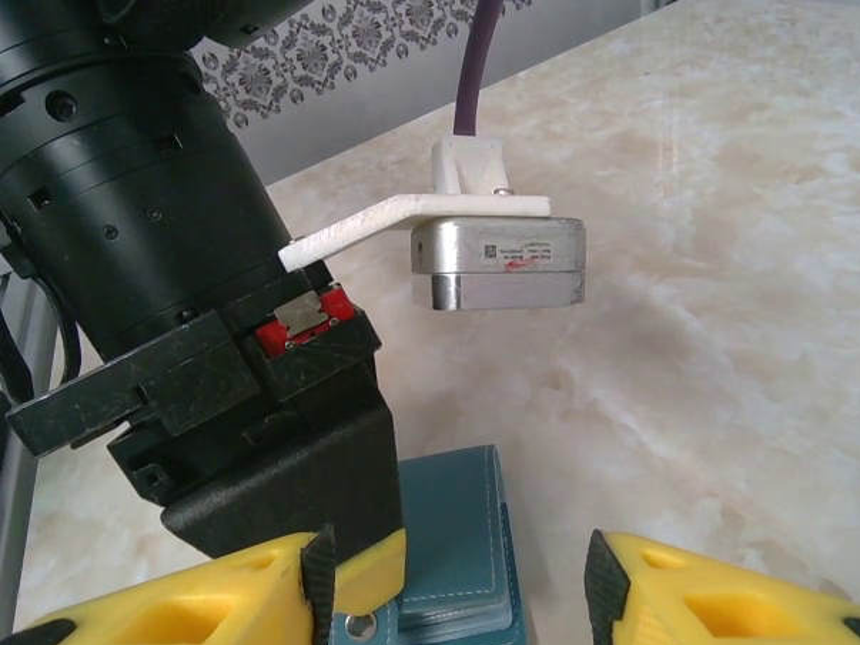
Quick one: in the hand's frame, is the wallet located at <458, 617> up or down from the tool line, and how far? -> down by 86mm
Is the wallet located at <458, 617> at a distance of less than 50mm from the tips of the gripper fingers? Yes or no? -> no
